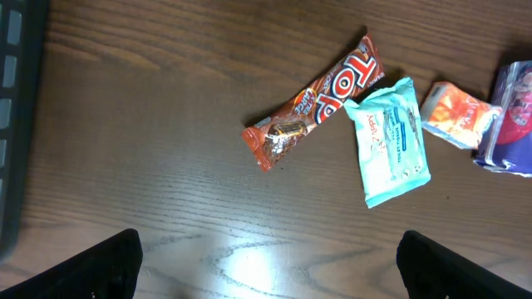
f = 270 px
> The teal packet: how wide? Tell me briefly.
Somewhere near 2.7 in.
> Give the true size of the teal packet along its longest axis. Tell me briefly.
Looks like 4.7 in.
> Distance from the teal packet seen at (385, 116) to the purple pack seen at (503, 156)? Tell me briefly.
Roughly 5.2 in.
